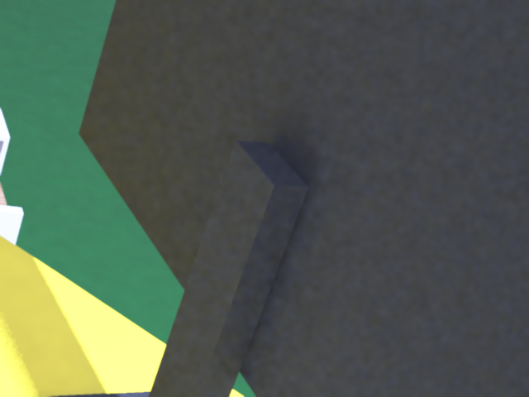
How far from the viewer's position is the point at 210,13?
0.89 metres

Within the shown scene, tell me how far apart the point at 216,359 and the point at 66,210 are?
2.39 meters

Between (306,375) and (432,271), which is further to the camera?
(306,375)

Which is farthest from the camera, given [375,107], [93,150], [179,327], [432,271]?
[93,150]

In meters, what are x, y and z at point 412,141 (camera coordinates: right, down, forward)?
(0.081, -0.031, 0.697)

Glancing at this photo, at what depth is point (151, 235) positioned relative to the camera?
37.65 inches

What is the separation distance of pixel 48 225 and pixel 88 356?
2072 mm

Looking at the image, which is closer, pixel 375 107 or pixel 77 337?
pixel 375 107

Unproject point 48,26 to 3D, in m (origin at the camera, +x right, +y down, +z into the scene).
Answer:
(-0.712, -0.565, 4.191)

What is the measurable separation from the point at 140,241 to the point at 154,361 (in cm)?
209.9

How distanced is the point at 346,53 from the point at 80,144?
2817 mm

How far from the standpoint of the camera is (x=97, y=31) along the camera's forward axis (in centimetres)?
429.2

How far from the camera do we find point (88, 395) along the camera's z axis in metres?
0.98

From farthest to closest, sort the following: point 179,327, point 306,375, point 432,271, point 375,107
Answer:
point 179,327 > point 306,375 > point 375,107 > point 432,271

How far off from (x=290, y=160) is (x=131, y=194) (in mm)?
225

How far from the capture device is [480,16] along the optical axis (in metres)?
0.65

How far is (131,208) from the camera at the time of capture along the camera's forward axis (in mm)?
988

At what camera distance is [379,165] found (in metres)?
0.72

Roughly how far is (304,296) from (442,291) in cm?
13.0

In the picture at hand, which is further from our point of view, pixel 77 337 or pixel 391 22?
pixel 77 337

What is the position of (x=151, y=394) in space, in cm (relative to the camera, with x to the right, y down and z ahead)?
(-7.9, 13.7, 89.0)

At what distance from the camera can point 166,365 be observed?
87.3 cm

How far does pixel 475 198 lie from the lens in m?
0.65
